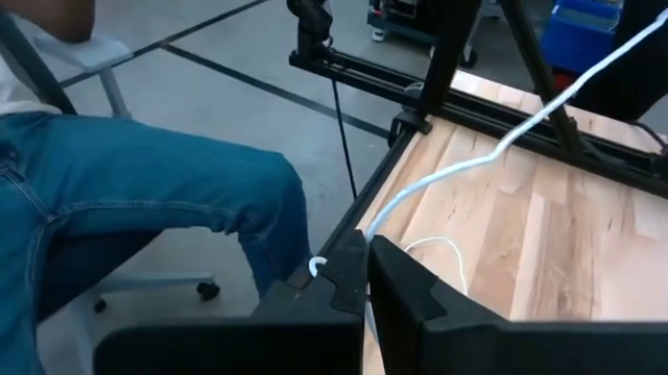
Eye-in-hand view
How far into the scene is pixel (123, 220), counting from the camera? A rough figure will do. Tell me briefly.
Maybe 58 cm.
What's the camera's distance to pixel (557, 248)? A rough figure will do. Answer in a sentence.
I'd estimate 40 cm.
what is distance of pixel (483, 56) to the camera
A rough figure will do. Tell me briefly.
228 cm, roughly.
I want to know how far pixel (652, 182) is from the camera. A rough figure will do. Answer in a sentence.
That's 47 cm.
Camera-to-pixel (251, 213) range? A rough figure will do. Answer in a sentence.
Its depth is about 54 cm.
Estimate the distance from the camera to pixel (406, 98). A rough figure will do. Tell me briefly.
Looks like 57 cm.
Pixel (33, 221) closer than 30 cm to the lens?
no
